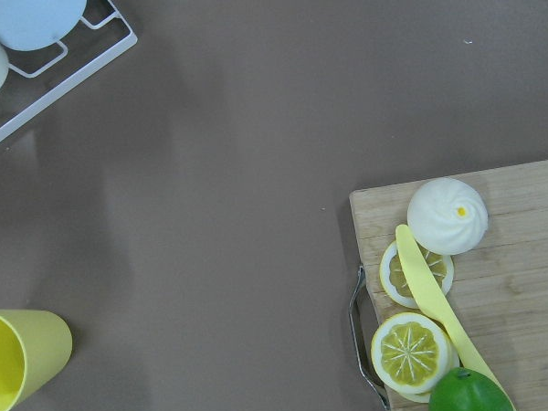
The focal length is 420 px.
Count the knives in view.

There is one knife in view.

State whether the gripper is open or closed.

The gripper isn't visible in the photo, so I can't tell whether it is open or closed.

Determine the distance from the yellow cup at (10, 364) to the bun at (447, 215). Report lengths in cm. Round it. Just the number.

37

How far away does the yellow cup at (10, 364) sit from the point where this was shot, in cm? Round it. Just the number.

35

is the surface at (473, 398) more distant from the lens than the surface at (38, 105)
Answer yes or no.

No.

Need depth of the bun at (447, 215) from the camera. Report lengths in cm. Round it. Just the number.

31

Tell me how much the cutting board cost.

I can't tell the cutting board's price from the photo.

